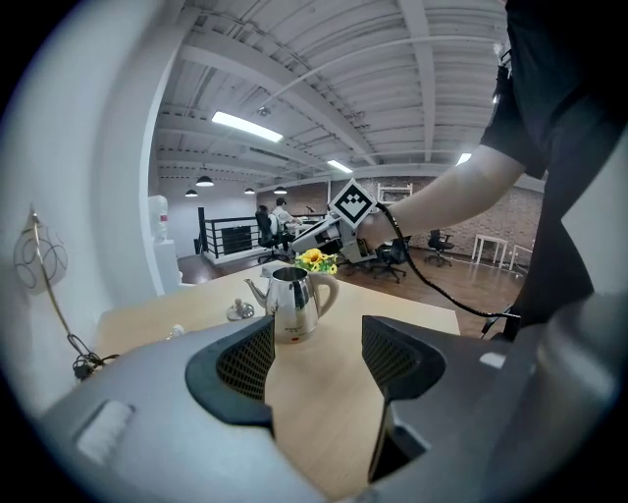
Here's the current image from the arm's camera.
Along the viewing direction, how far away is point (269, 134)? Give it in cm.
202.0 cm or so.
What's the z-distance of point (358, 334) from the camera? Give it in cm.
Estimated at 38.2 cm.
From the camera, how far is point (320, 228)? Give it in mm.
I'd estimate 293 mm.
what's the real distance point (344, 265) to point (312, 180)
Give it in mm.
Best guess: 3935 mm.
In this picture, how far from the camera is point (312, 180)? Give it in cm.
Somewhere near 546.8 cm.
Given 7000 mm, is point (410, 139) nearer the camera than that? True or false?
true
